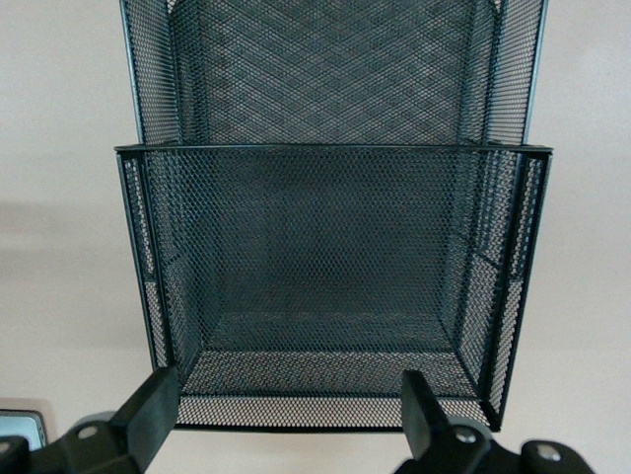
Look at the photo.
What's the distance to point <484, 340> from the camera position?
[a] 288mm [b] 452mm
a
whats closer to the camera point <296, 286> or point <463, 15>
[a] point <296, 286> [b] point <463, 15>
b
What's the z-distance of point <425, 202> from the camera?
[a] 376mm [b] 155mm [c] 586mm [d] 242mm
a
Quick check: how far is point <535, 70> from point <423, 69>?
[a] 129mm [b] 972mm [c] 252mm [d] 495mm
a
